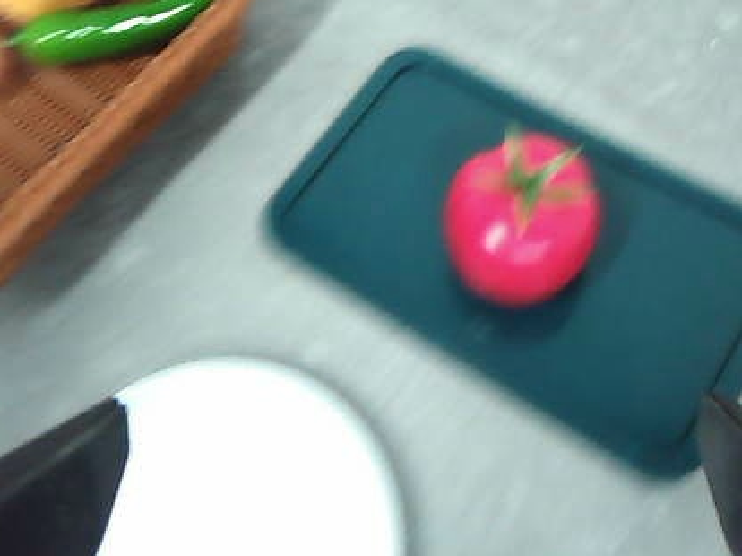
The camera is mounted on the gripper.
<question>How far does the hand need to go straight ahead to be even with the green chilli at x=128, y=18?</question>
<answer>39.2 cm</answer>
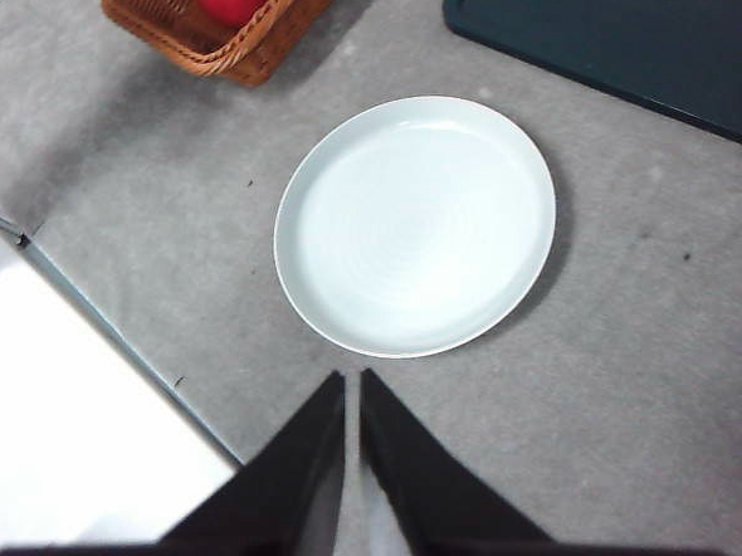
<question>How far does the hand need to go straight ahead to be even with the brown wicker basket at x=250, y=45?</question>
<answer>34.3 cm</answer>
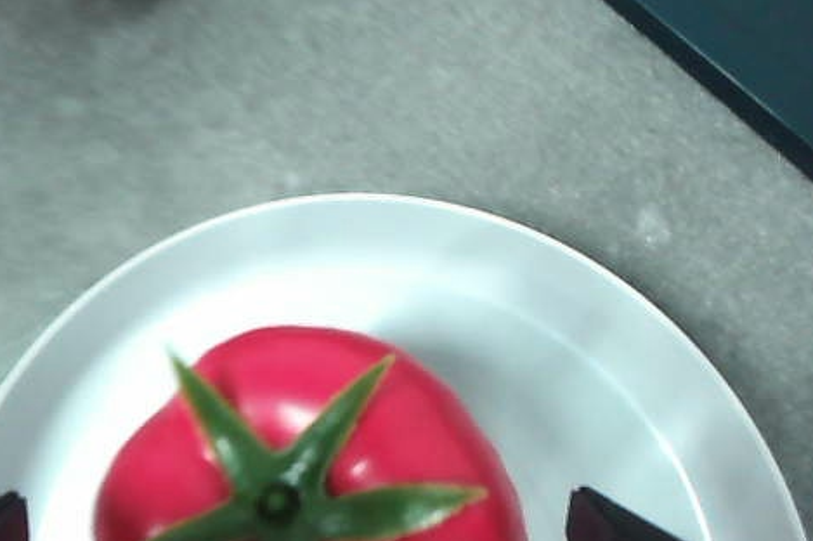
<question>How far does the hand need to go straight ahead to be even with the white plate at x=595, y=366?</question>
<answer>5.6 cm</answer>
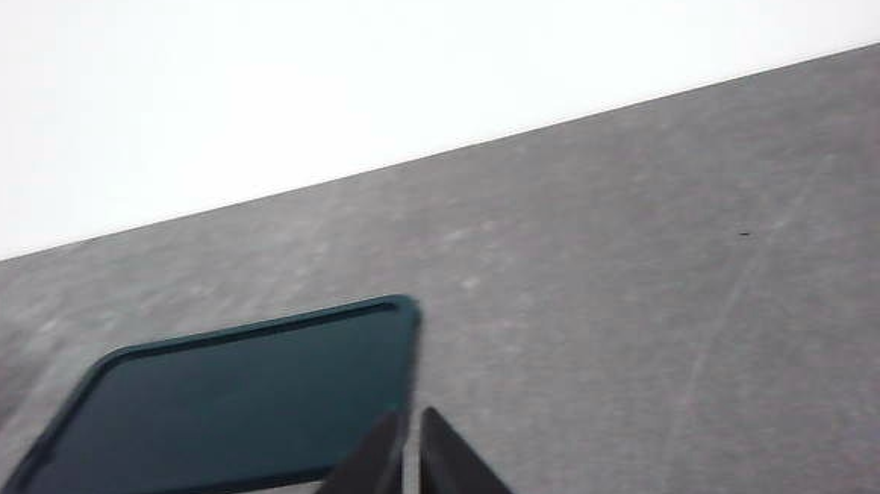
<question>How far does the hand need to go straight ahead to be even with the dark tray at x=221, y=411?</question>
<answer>28.2 cm</answer>
